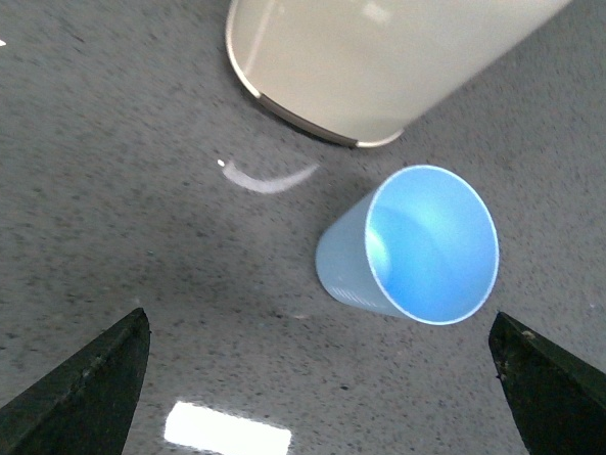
Measured from the fingertips, the cup at (412, 253) is 0.171 meters away.
